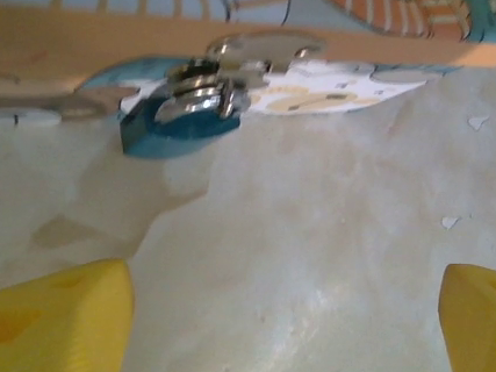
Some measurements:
If the silvery clasp at column 261, row 49 drifted to the left in the image, would it gain clearance from the padlock at column 180, row 115? Return JSON.
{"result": "no"}

To widen the gap between the silvery clasp at column 261, row 49 and the padlock at column 180, row 115, which way in the picture should the silvery clasp at column 261, row 49 be slid, right or left? Return JSON.
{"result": "right"}

